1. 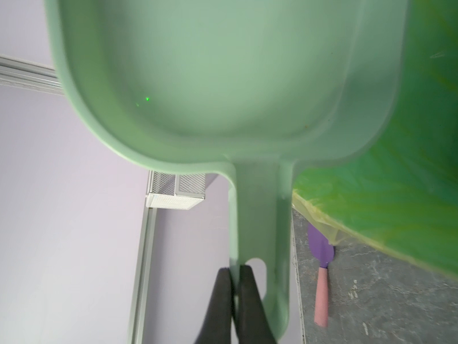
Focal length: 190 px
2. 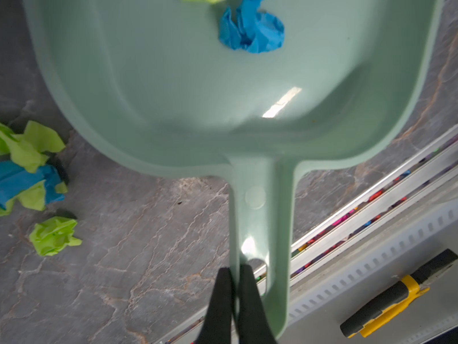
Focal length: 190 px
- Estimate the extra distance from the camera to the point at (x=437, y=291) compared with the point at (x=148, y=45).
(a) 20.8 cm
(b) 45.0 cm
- (a)
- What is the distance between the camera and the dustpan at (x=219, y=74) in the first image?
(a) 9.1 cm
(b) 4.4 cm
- (a)
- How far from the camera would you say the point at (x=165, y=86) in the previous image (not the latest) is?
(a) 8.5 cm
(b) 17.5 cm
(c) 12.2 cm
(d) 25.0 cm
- (a)
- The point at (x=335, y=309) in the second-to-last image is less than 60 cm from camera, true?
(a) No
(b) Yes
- (b)
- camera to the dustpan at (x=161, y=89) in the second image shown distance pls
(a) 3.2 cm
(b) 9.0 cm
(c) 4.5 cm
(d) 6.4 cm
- (b)
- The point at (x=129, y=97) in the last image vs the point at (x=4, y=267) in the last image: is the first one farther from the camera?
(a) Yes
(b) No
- (b)
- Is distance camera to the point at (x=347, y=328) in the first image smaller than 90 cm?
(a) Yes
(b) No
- (a)
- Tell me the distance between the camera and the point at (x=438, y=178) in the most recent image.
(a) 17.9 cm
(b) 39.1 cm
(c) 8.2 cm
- (a)
